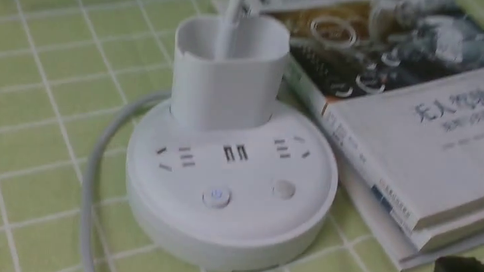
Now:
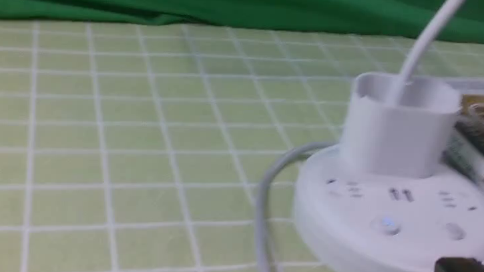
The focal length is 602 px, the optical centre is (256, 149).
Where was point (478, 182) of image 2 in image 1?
[316, 116]
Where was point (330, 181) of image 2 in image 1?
[160, 150]
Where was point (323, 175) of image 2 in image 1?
[153, 144]
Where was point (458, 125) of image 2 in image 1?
[297, 52]
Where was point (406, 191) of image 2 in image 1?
[240, 147]
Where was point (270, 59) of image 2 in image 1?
out of view
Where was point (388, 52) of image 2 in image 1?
out of view
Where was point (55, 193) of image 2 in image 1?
out of view
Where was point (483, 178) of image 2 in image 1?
[320, 112]
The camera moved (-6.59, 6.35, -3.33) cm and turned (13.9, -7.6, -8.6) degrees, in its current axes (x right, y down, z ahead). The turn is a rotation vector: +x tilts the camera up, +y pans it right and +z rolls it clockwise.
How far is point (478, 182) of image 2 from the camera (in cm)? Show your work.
In image 1: (316, 116)
Lens distortion: small
Without the rotation = (316, 116) rotated by (-13.9, 7.6, 8.6) degrees = (393, 280)
Parallax in y = 280 − 182 = 98 px
Pixels from centre = 280 − 149 = 131 px
Depth = (focal length × move down − pixels from centre × move ahead) ÷ parallax = (602 × 6.35 − 131 × (-3.33)) ÷ 98 = (3822.7 − (-436.23)) ÷ 98 = 4258.93 ÷ 98 = 43.5 cm
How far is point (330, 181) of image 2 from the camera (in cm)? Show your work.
In image 1: (160, 150)
Lens distortion: small
Without the rotation = (160, 150) rotated by (-13.9, 7.6, 8.6) degrees = (229, 289)
Parallax in y = 289 − 181 = 108 px
Pixels from centre = 289 − 149 = 140 px
Depth = (focal length × move down − pixels from centre × move ahead) ÷ parallax = (602 × 6.35 − 140 × (-3.33)) ÷ 108 = (3822.7 − (-466.2)) ÷ 108 = 4288.9 ÷ 108 = 39.7 cm
